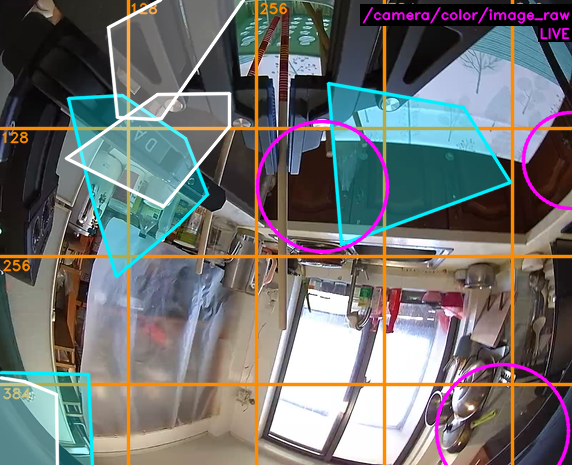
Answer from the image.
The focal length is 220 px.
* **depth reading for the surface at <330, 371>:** 117.0 cm
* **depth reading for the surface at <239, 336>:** 136.7 cm
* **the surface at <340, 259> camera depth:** 101.0 cm
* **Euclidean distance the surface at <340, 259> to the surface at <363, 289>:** 35.6 cm
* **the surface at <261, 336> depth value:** 131.8 cm
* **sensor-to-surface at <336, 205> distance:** 84.0 cm
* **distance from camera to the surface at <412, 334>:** 108.8 cm
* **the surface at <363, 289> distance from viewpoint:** 120.6 cm
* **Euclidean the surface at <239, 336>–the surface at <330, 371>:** 66.8 cm
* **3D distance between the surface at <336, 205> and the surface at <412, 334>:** 100.4 cm
